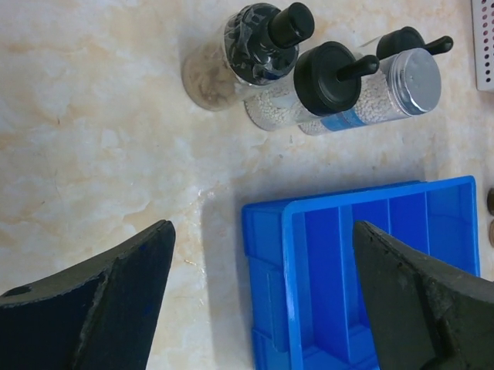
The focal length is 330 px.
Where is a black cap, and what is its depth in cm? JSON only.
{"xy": [327, 95], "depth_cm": 28.6}
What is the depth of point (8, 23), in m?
0.25
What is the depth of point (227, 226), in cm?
35.2
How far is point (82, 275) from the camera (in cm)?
8.4
